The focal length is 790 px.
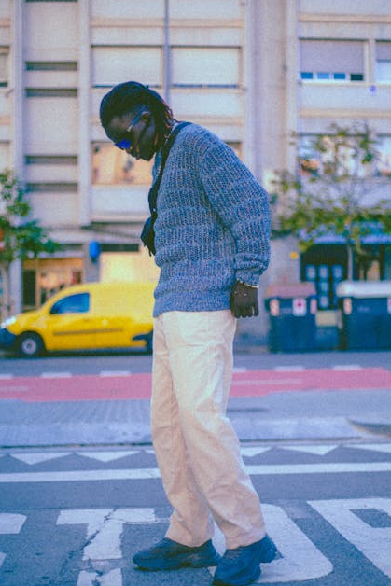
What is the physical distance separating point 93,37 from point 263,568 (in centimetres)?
2628

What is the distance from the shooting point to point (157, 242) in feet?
11.1

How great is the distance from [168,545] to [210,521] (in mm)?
203

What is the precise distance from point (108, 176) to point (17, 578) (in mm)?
25001

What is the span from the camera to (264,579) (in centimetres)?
305

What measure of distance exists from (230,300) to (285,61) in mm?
25995

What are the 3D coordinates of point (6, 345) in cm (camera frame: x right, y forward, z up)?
(-463, 1919, -129)

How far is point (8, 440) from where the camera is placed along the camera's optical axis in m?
6.64

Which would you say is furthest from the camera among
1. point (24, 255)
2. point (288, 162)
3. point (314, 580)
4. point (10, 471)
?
point (288, 162)

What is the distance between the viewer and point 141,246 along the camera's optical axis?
1101 inches

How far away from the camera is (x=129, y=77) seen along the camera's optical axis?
90.3 feet

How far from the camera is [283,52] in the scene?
27835 mm

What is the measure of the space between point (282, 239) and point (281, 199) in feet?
4.86

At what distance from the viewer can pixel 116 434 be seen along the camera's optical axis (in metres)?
6.83

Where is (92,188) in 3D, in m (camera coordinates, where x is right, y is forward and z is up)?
(-3.54, 27.22, 3.58)

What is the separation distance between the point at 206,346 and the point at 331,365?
12.3 m

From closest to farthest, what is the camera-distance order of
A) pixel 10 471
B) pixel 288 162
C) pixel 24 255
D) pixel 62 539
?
pixel 62 539
pixel 10 471
pixel 24 255
pixel 288 162

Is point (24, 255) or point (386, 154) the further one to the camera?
point (386, 154)

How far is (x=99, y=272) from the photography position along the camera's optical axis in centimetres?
2762

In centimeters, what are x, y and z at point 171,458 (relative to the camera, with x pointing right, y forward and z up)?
(-10, 330, -70)

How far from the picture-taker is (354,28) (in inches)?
1099

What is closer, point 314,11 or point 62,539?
point 62,539

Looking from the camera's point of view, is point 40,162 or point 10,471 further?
point 40,162
